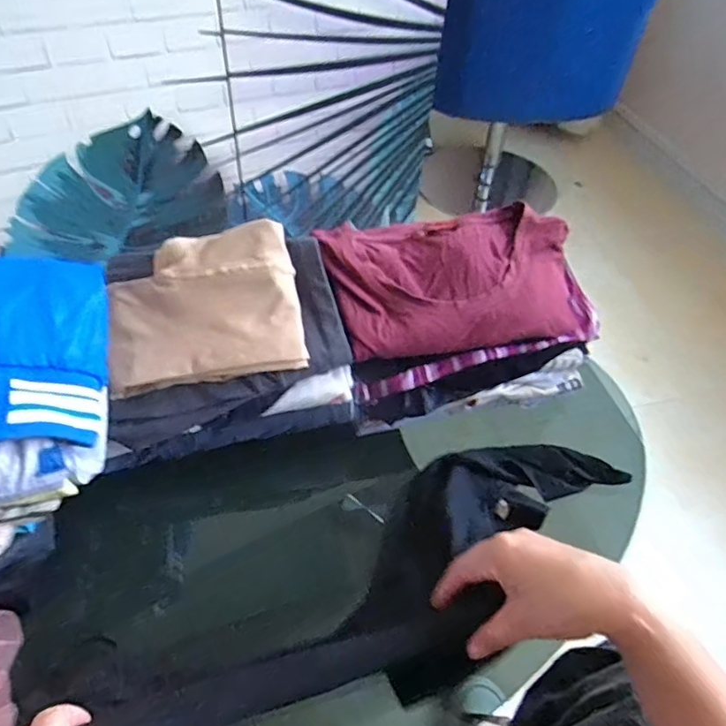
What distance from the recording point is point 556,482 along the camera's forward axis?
0.596 meters

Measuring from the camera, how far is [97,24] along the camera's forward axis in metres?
0.731

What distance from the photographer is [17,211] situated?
2.740 feet

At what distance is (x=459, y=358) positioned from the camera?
0.599 metres

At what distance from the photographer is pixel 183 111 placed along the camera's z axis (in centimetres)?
86.6

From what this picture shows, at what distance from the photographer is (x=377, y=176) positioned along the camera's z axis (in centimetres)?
115.2

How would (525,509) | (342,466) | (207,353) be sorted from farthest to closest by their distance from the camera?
1. (342,466)
2. (525,509)
3. (207,353)

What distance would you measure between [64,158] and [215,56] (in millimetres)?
277

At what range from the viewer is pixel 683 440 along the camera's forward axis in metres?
1.271

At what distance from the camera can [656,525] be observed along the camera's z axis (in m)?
1.285

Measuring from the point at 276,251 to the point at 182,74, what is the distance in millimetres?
486

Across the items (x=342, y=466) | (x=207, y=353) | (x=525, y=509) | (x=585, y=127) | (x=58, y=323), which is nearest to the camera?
(x=58, y=323)

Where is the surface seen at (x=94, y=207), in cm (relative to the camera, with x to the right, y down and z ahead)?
(-43.9, -25.4, 88.7)

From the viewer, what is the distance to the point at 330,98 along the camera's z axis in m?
0.975

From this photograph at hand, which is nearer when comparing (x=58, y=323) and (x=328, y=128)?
(x=58, y=323)

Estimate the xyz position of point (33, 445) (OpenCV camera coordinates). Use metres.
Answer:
(-0.241, 0.060, 0.394)

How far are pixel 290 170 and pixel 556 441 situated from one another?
29.84 inches

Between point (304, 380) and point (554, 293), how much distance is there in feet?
1.028

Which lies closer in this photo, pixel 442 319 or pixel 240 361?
pixel 240 361

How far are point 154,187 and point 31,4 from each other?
290 millimetres

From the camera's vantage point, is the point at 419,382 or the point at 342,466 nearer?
the point at 419,382

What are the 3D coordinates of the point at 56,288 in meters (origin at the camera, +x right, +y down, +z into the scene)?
(-0.251, -0.061, 0.443)

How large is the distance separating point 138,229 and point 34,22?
32.5cm
